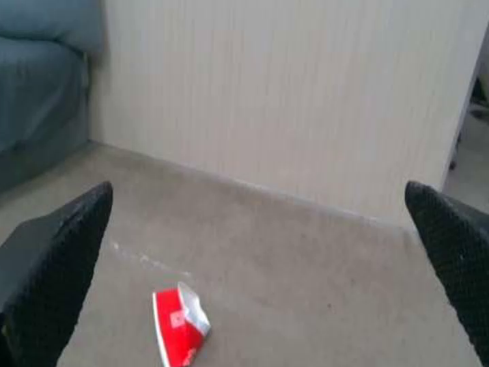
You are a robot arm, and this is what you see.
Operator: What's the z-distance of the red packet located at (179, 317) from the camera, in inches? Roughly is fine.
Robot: I'd estimate 26 in.
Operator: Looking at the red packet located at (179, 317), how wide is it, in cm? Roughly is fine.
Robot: That'd be about 10 cm.
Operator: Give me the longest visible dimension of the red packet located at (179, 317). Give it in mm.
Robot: around 138 mm
